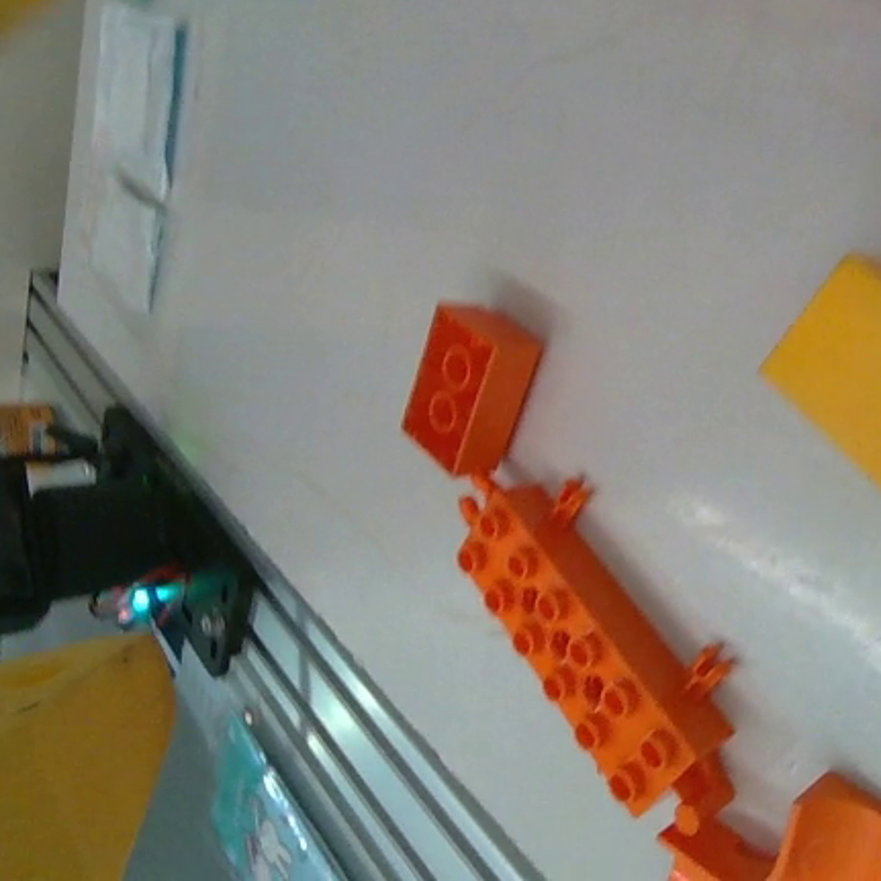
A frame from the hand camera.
> If this image were a map with north pointing down, which of the small orange brick seen at <471, 389> or the long orange brick seen at <593, 644> would lie further north?
the long orange brick
> Were the photo printed and hung upside down on a wall, which of the small orange brick seen at <471, 389> or the long orange brick seen at <593, 644> would be seen nearer the floor?
the small orange brick
> Does the left half of the photo contain less or more of the long orange brick seen at <593, 644> than the right half?
less
